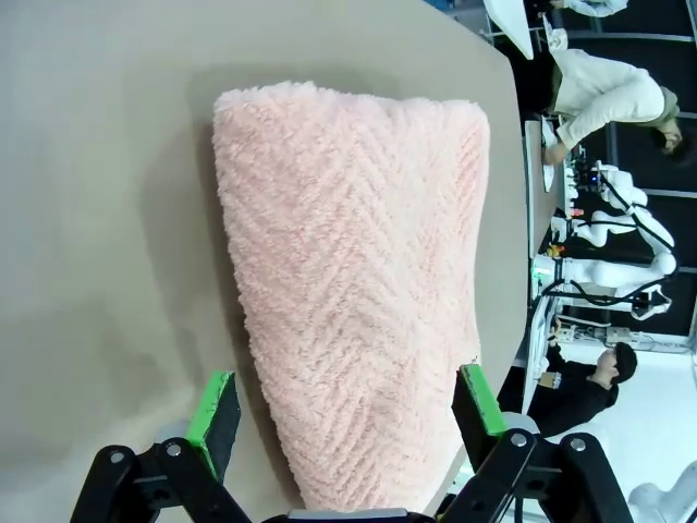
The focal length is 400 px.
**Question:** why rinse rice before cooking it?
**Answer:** It washes off surface starch so the grains come out less sticky.

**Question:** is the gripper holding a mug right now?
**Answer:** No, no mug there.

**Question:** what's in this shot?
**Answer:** A folded fluffy pink cloth lies on a beige table in front of a black gripper with green-tipped fingers, with people and white robot arms in the background, which appears sideways.

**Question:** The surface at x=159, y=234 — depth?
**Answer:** The surface at x=159, y=234 has a depth from the camera of 13.5 cm.

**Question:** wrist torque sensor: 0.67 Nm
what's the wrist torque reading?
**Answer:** 0.67 Nm

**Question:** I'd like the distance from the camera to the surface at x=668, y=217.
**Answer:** Judging by eye, the surface at x=668, y=217 is 331.6 cm from the camera.

